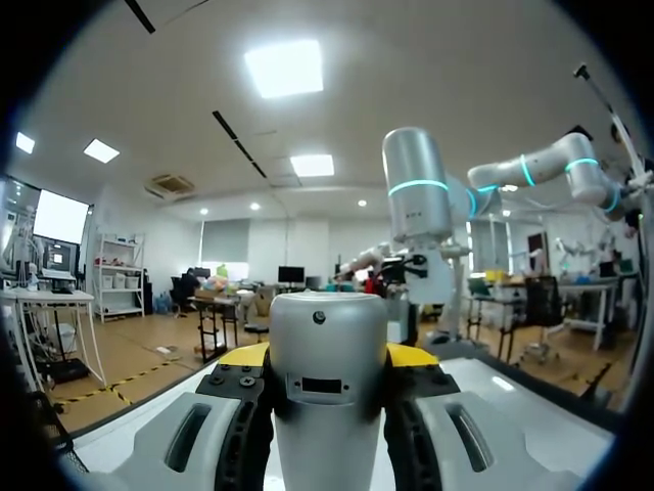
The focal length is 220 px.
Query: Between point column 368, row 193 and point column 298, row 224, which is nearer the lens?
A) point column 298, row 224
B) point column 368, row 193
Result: B)
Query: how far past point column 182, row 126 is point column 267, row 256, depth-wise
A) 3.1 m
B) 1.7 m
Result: A)
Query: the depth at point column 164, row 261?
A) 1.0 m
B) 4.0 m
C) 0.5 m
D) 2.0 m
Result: B)
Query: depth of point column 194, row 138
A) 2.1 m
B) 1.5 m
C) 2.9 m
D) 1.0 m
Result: A)
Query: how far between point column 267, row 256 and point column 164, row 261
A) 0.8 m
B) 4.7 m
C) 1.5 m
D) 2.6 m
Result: D)
